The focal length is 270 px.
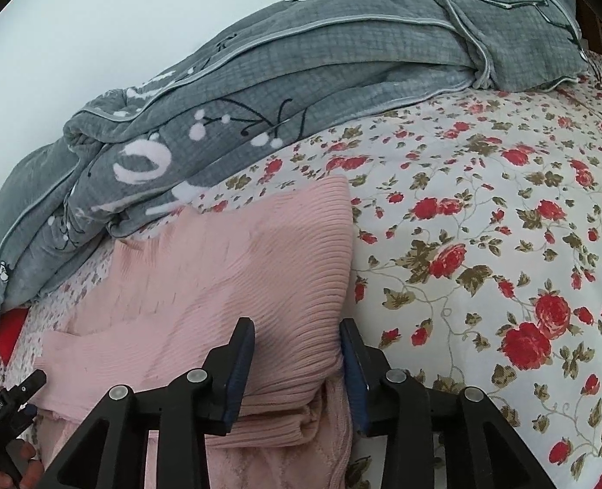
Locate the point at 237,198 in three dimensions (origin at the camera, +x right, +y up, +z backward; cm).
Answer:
(-6.8, 5.0, -28.1)

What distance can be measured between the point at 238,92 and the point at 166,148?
11.7 centimetres

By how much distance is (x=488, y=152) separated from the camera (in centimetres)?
16.7

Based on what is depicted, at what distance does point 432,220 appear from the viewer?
5.74 inches

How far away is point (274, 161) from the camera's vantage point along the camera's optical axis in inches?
11.32

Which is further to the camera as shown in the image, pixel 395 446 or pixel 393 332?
pixel 393 332

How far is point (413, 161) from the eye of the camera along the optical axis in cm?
19.5

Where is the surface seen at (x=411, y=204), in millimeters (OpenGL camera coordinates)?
(72, 27, -163)

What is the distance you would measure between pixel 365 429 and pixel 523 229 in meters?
0.13

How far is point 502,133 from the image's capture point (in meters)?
0.18

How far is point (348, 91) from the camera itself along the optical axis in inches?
10.87

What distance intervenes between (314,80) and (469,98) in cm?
18.7

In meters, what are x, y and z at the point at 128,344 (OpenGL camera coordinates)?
(-0.133, -0.076, -0.164)

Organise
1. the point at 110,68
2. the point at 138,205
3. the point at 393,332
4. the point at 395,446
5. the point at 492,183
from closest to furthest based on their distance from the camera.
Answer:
the point at 395,446 → the point at 393,332 → the point at 492,183 → the point at 138,205 → the point at 110,68

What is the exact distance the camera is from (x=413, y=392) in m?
0.07

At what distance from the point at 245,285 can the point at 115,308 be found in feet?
0.62

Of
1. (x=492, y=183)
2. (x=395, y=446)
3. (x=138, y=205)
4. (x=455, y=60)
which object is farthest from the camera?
(x=138, y=205)

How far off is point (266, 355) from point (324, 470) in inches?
2.22

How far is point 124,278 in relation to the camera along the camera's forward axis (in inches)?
10.28

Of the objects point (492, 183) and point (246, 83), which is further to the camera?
point (246, 83)

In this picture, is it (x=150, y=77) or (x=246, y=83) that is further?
(x=150, y=77)

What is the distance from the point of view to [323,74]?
10.30 inches

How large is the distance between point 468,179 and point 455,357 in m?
0.13
